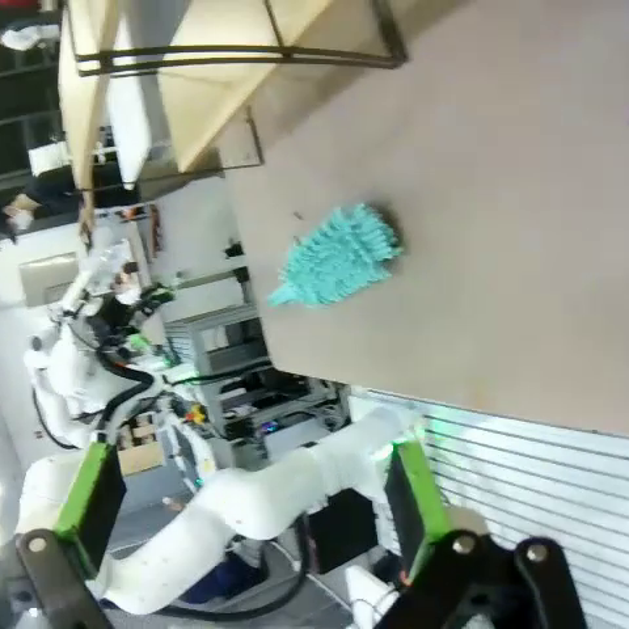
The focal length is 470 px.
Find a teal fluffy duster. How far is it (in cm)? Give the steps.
Position in the image: (341, 258)
Edge pixels: (314, 231), (346, 296)
Apparent span = sqrt((346 - 314)^2 + (296 - 231)^2) = 72 px
Real span: about 10.6 cm
Depth = focal length * real span / apparent span = 470 * 10.6 / 72 = 69.2 cm
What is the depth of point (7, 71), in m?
3.719
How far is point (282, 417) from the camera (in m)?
2.367
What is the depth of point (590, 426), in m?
0.371
